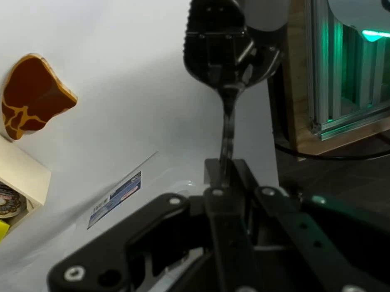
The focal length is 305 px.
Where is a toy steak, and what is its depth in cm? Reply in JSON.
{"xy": [33, 92], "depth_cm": 30.5}
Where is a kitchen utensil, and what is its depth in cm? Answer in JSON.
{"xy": [215, 47], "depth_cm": 14.9}
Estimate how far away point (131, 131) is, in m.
0.360
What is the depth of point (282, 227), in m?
0.098
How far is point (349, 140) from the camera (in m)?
0.560
